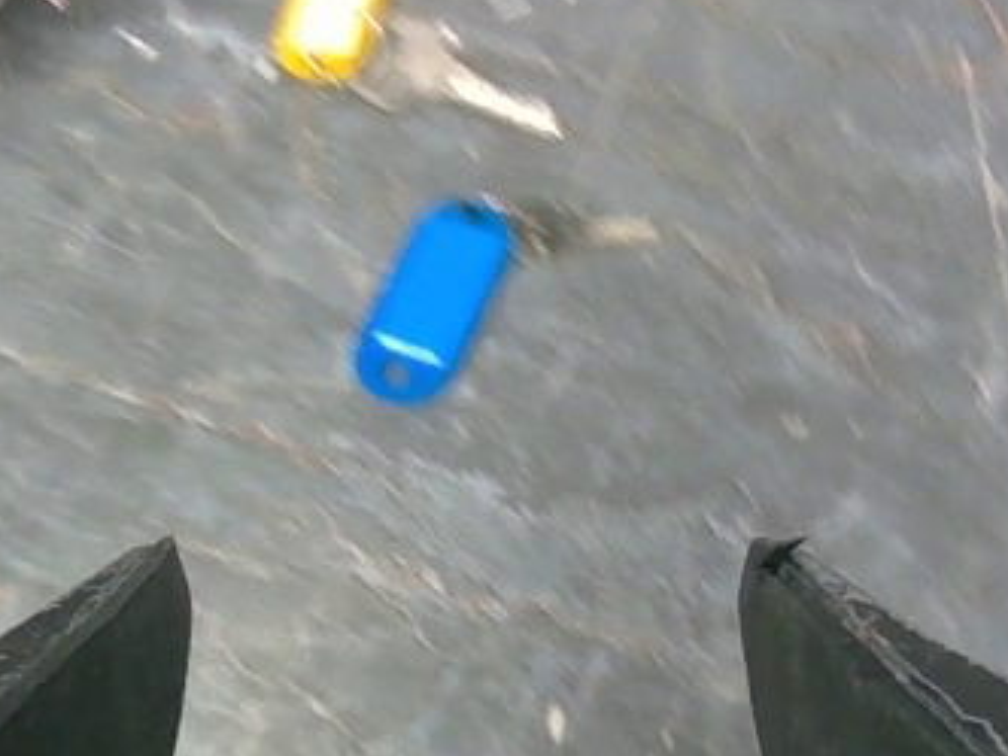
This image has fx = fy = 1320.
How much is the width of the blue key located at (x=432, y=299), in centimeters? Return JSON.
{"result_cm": 2.2}

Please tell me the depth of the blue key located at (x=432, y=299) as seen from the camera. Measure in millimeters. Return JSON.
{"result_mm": 274}

